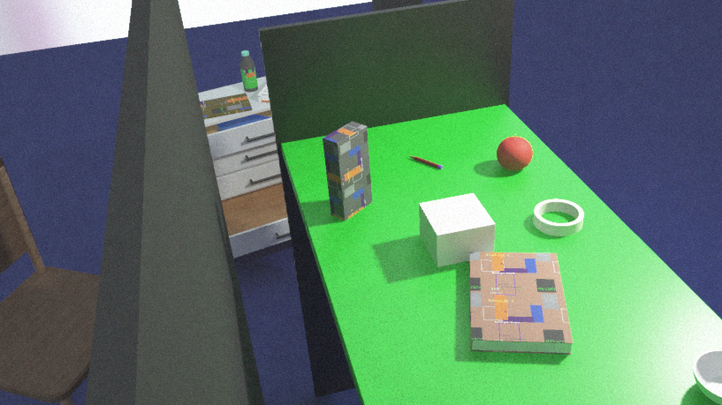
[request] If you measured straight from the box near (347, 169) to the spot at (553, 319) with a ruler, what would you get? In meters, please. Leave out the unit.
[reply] 0.49
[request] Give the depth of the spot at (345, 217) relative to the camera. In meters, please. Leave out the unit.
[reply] 1.42
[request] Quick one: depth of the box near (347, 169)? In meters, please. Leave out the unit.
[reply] 1.38
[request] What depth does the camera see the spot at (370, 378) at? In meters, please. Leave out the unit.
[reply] 1.07
